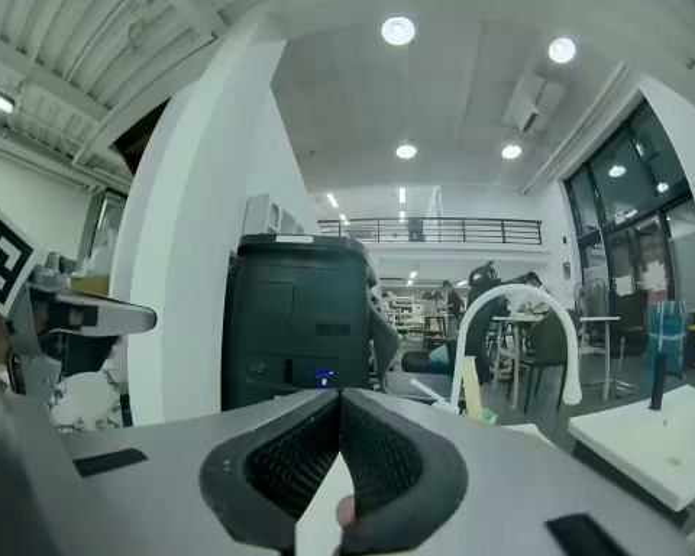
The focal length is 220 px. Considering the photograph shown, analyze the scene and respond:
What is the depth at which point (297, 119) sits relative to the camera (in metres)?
4.937

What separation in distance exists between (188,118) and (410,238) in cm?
621.4

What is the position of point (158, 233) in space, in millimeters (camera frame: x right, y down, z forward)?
(-559, -135, 520)

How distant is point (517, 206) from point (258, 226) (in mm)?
6782

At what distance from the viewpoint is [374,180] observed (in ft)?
20.753

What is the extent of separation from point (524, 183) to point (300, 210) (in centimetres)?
651.9

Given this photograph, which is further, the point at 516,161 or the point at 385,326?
the point at 516,161

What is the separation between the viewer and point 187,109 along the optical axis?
2.009 feet

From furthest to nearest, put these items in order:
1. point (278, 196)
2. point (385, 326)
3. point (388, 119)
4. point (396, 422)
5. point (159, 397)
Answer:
1. point (388, 119)
2. point (278, 196)
3. point (385, 326)
4. point (159, 397)
5. point (396, 422)

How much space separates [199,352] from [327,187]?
22.124ft

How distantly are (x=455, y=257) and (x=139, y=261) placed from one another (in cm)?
628.6

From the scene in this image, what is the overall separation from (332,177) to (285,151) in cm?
364.3

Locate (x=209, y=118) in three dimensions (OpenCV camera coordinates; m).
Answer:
(-0.461, -0.544, 0.566)

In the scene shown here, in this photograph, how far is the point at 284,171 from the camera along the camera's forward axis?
2975 mm

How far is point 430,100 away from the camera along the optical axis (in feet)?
12.940

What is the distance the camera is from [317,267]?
78.1 centimetres

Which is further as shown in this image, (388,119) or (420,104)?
(388,119)

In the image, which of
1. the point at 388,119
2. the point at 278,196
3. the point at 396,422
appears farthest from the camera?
the point at 388,119

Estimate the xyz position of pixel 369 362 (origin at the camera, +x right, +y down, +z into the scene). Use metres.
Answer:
(0.095, 0.354, 0.875)

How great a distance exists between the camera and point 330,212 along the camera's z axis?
22.493ft

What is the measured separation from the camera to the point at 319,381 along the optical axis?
2.340 ft

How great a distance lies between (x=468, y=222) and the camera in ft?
18.640

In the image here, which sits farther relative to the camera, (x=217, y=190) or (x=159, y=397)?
(x=217, y=190)
